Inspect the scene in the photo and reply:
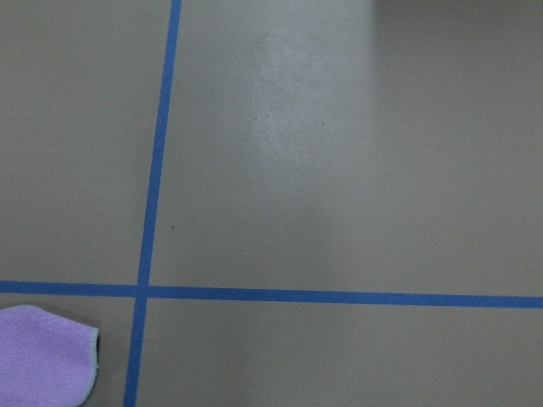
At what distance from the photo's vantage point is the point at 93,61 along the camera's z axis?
0.387m

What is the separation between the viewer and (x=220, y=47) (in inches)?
15.61

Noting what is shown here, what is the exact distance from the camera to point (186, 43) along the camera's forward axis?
0.396 meters

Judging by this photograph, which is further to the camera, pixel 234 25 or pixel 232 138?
pixel 234 25

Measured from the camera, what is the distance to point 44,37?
15.41 inches

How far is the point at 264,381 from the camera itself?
325 mm

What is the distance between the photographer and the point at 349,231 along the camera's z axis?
35.7cm

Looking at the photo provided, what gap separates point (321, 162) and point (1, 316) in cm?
30.0

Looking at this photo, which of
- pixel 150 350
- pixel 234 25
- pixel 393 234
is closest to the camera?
pixel 150 350

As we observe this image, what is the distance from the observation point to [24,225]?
1.138 ft

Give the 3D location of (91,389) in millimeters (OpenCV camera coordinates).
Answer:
(-145, 150, 313)

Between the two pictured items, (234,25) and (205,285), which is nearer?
(205,285)

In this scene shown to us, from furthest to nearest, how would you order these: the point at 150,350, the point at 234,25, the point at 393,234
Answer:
the point at 234,25, the point at 393,234, the point at 150,350

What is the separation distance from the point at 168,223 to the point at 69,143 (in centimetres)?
12.2

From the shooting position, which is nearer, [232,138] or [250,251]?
[250,251]

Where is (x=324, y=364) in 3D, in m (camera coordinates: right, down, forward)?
(0.044, 0.136, 0.330)

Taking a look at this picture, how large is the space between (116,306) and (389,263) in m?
0.241

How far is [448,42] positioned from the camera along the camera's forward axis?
408 mm

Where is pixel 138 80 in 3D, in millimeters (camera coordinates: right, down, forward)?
(-131, -119, 384)

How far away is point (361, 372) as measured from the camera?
329mm

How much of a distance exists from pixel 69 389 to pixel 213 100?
0.275 meters

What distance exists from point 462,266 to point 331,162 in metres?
0.152

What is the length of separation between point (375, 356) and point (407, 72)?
27.5cm
